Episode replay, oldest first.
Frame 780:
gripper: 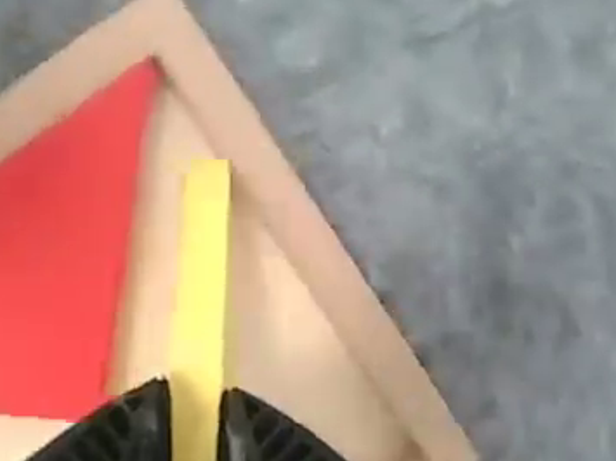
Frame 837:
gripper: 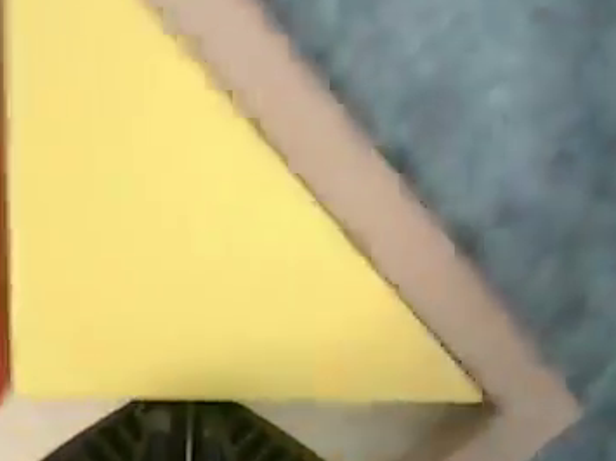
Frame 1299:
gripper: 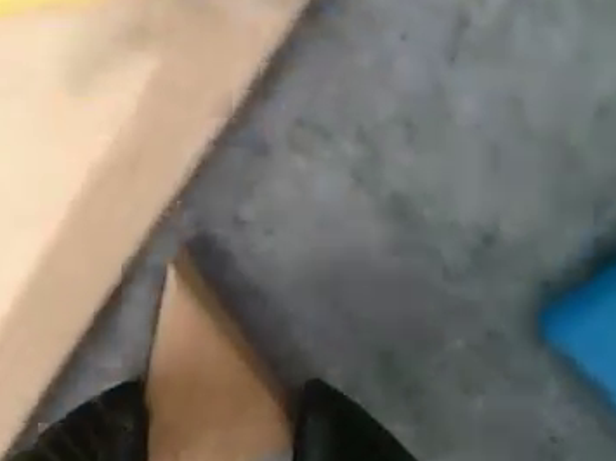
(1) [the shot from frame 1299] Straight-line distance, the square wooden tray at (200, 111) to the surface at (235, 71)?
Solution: 0.6 cm.
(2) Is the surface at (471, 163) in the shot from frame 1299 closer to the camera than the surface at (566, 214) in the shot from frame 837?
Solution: Yes.
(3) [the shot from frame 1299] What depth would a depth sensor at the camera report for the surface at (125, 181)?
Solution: 9.5 cm.
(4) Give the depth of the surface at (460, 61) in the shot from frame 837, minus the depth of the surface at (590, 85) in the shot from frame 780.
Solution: -7.3 cm.
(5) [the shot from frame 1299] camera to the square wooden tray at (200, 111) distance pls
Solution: 9.1 cm.
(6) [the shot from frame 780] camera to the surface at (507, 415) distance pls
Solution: 19.2 cm.
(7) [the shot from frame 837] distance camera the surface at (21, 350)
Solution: 10.3 cm.
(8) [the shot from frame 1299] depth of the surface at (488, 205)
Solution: 10.7 cm.
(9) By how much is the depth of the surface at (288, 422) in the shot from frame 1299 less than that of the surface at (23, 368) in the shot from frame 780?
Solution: 3.0 cm.
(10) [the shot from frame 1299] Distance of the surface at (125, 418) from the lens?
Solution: 10.6 cm.
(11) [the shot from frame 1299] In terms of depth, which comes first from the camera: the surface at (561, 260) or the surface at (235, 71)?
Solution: The surface at (235, 71).
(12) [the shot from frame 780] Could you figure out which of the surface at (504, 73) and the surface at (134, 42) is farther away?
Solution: The surface at (504, 73).
